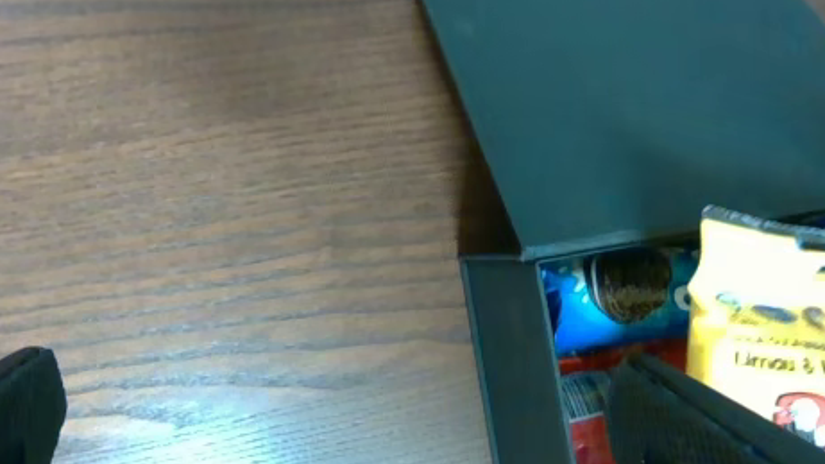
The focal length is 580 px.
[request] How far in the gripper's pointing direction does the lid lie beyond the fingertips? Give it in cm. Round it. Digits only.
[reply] 18
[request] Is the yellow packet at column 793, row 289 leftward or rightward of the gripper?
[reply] right
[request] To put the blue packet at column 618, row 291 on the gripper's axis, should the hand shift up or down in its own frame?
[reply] down
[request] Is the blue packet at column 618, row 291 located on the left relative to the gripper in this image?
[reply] no
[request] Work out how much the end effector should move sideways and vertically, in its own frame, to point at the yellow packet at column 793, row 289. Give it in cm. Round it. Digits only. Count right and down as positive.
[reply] [15, 4]
